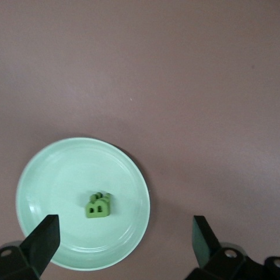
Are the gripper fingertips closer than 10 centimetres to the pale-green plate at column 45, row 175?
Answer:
no
